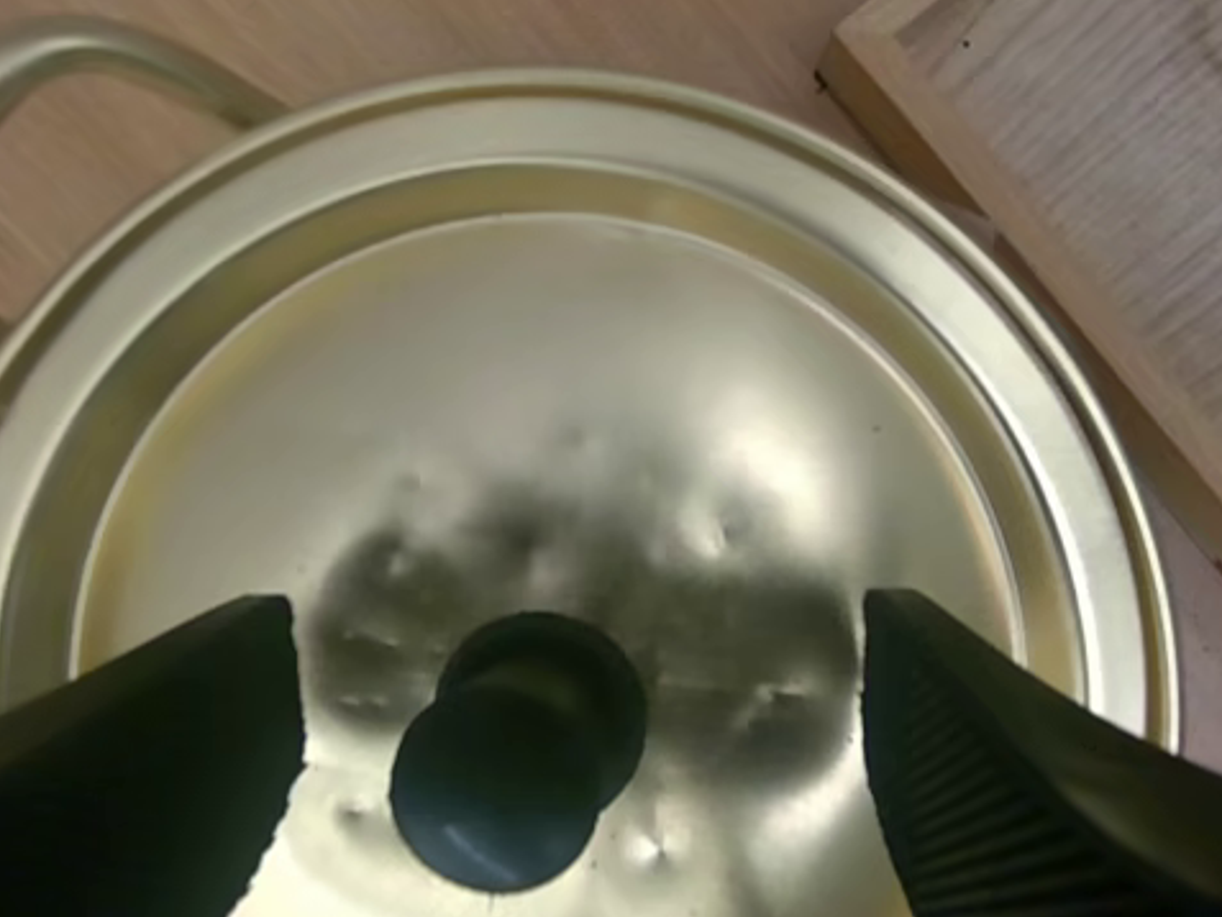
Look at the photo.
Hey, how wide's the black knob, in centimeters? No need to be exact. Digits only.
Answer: 2
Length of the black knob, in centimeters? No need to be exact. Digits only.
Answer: 3
